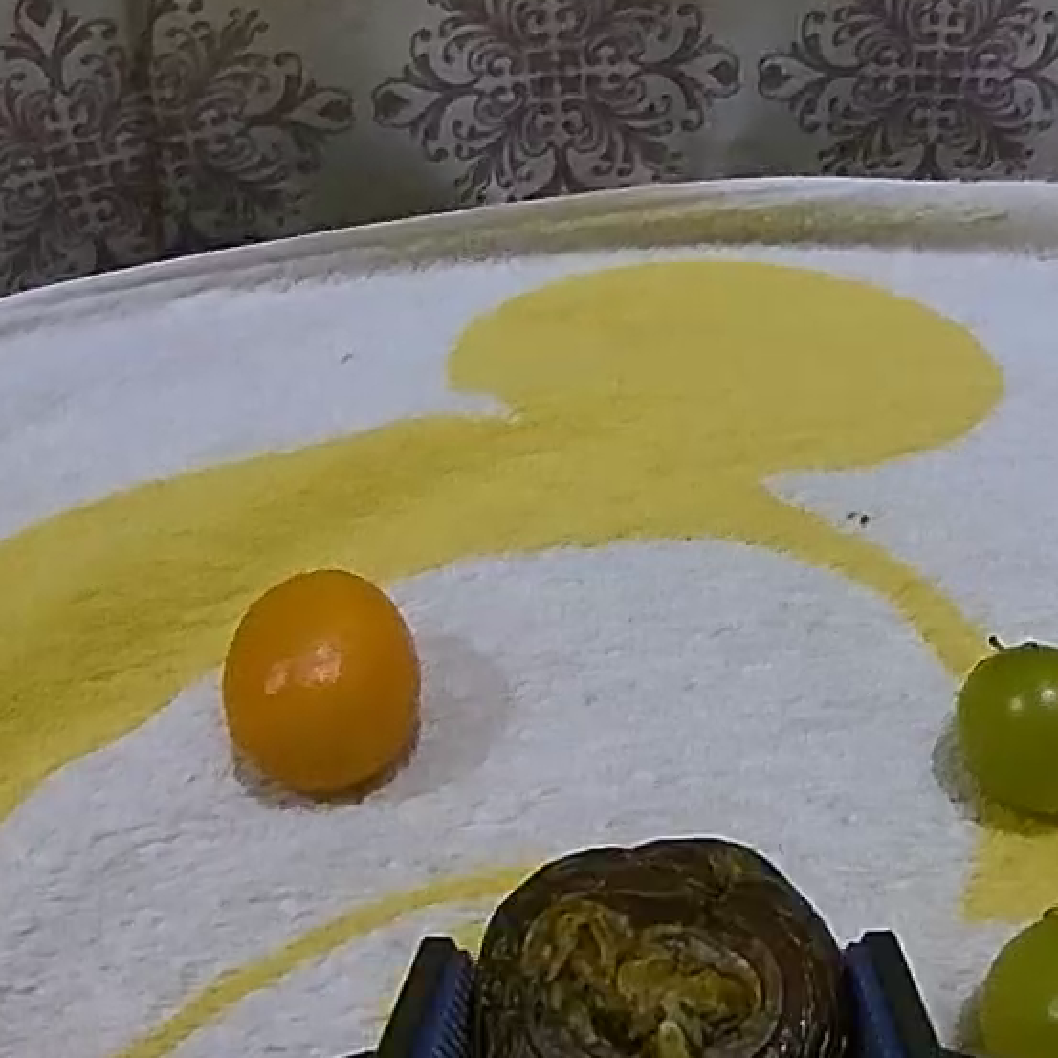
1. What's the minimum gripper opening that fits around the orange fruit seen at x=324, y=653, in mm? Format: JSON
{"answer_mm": 36}
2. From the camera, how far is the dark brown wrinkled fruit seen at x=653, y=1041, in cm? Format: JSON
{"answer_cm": 10.2}
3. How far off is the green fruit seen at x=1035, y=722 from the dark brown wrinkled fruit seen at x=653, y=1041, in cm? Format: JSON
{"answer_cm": 11.4}
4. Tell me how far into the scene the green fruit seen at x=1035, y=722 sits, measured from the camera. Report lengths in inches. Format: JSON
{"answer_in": 7.6}
